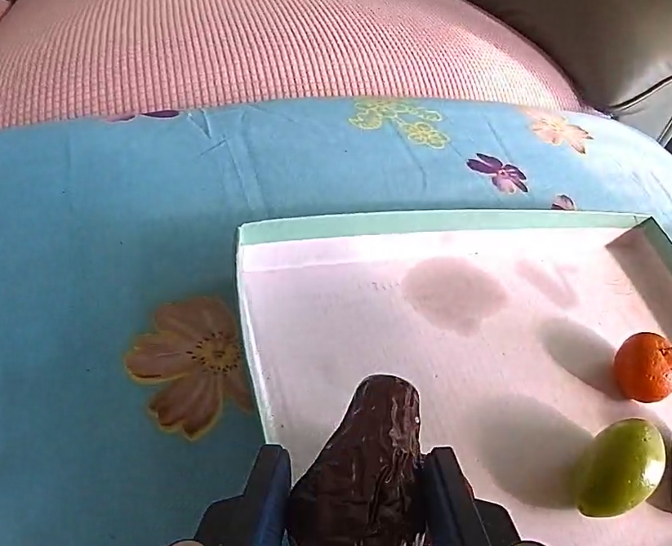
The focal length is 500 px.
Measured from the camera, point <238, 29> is 0.451 meters away.
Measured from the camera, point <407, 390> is 0.130 meters away.
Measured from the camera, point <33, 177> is 0.272 meters away.
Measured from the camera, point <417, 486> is 0.105 meters away.
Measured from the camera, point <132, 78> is 0.382 meters away.
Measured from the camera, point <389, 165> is 0.334 meters away.
